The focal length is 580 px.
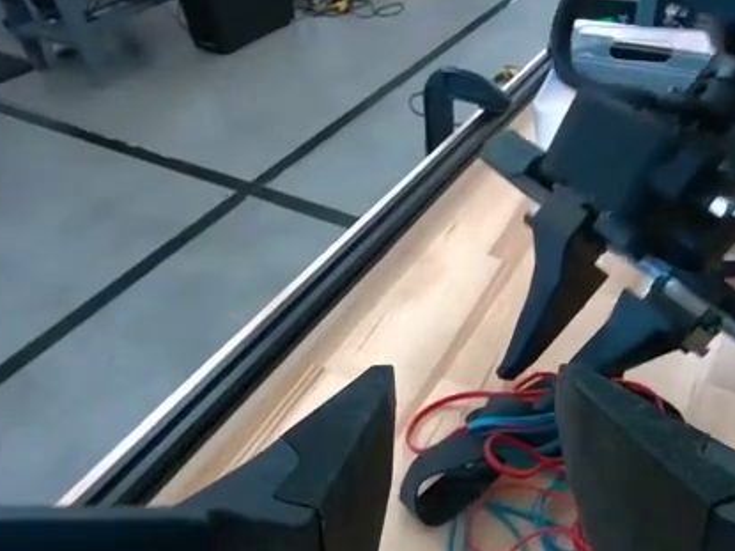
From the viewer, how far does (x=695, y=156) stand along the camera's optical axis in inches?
6.65

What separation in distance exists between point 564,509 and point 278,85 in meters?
2.85

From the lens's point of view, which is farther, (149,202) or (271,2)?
(271,2)

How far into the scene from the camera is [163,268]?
189.9 cm

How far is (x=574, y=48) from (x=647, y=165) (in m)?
0.50

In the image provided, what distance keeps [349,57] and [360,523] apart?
3.18 m

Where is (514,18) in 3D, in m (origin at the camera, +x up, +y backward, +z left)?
(1.444, -3.190, -0.830)

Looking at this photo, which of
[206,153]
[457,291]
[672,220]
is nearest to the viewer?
[672,220]

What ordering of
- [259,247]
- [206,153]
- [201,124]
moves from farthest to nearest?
[201,124] > [206,153] > [259,247]

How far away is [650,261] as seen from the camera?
227 millimetres

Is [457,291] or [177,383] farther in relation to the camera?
[177,383]

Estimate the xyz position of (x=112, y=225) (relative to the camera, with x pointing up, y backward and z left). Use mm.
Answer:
(173, -2134, 892)

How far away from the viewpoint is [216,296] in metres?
1.76

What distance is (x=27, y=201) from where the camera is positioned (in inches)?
92.13

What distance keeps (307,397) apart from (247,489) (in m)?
0.29

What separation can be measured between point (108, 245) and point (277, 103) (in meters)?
1.07

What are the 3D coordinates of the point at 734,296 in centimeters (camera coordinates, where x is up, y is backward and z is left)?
(-0.8, -20.5, -14.0)

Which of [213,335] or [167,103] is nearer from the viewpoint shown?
[213,335]

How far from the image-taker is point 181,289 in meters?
1.80

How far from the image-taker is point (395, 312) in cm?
39.1

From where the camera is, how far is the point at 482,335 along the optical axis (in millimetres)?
364

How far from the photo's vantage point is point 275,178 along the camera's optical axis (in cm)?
222.9

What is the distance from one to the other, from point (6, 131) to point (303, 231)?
5.820 feet
